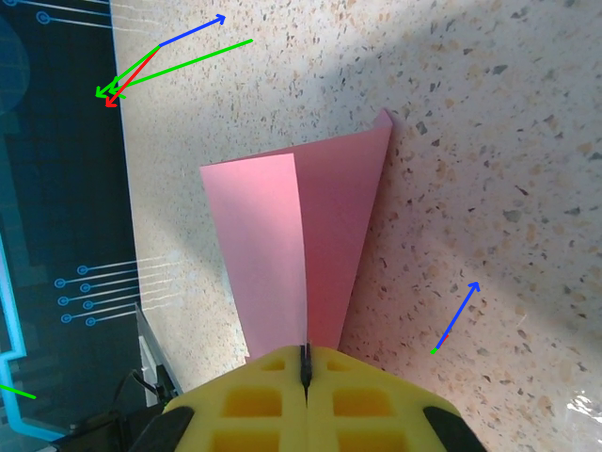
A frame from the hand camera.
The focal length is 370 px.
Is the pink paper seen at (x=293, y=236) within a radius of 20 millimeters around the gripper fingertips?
No.
